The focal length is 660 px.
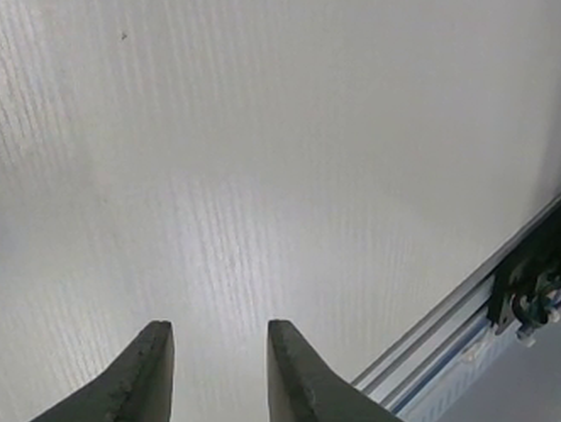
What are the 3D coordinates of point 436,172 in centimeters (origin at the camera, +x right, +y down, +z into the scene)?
(7.8, -2.0, 34.2)

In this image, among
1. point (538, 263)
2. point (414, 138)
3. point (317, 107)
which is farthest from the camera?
point (538, 263)

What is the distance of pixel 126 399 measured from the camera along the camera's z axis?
94 mm

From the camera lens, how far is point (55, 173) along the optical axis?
0.17m

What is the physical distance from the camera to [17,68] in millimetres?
156

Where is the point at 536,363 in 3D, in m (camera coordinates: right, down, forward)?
(0.254, 0.152, 0.668)

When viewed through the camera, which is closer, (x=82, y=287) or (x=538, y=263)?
(x=82, y=287)

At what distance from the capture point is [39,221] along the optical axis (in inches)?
6.93

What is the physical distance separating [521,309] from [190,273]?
325mm

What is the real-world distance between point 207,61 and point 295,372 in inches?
4.67

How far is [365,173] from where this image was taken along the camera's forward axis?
29.3cm

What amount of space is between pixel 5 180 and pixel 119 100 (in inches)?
1.51

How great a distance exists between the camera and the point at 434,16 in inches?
11.20

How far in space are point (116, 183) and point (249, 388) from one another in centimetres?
13.7

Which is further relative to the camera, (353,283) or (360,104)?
(353,283)

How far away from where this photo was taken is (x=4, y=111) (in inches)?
6.17

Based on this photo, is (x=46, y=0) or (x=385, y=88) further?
(x=385, y=88)

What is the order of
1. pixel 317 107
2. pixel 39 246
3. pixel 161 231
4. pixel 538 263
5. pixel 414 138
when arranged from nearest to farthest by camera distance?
1. pixel 39 246
2. pixel 161 231
3. pixel 317 107
4. pixel 414 138
5. pixel 538 263

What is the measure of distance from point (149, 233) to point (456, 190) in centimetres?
21.1

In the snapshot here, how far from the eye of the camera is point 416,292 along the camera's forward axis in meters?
0.39

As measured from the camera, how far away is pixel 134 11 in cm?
17.5

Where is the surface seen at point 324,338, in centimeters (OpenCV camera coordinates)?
(2.1, 6.2, 32.4)

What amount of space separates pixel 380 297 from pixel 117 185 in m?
0.20
